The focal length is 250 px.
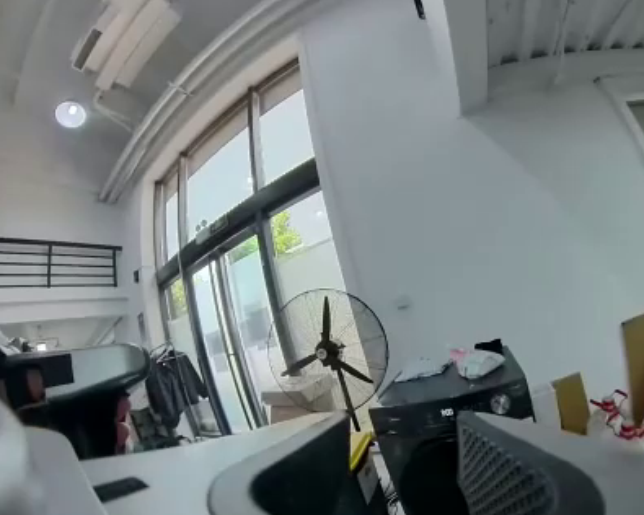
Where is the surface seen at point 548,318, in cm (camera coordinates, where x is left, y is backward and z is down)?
(-153.4, -118.9, 38.2)

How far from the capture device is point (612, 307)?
0.922 metres

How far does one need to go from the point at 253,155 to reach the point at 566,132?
357.3cm

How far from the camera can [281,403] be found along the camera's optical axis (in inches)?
85.38

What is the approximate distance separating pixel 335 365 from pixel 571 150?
2.444 m

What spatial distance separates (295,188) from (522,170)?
231.1 cm

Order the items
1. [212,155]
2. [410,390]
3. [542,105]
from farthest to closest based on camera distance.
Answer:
[212,155] > [542,105] > [410,390]

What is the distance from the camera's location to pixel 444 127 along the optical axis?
5.798 feet

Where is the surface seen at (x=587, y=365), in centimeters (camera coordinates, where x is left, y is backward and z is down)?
(-181.7, -95.9, 71.9)

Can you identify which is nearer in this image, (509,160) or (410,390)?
(410,390)

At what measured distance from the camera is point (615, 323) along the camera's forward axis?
0.886 m

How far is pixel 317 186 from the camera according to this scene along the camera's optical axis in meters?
2.852

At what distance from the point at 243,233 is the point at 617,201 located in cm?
402.4

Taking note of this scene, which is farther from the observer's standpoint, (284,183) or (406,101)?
(284,183)

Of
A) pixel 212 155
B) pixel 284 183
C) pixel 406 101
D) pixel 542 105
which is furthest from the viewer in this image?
pixel 212 155

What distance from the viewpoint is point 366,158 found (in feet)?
6.944

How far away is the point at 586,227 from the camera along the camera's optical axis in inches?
43.54

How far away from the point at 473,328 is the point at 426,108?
1.867 metres

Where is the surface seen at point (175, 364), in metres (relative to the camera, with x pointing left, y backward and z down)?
(2.510, -3.809, 1.627)

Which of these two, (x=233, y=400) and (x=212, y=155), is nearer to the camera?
(x=233, y=400)

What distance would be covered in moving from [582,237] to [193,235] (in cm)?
519.4

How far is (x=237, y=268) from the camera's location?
140.35 inches

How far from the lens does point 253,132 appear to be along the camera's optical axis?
362.1 centimetres
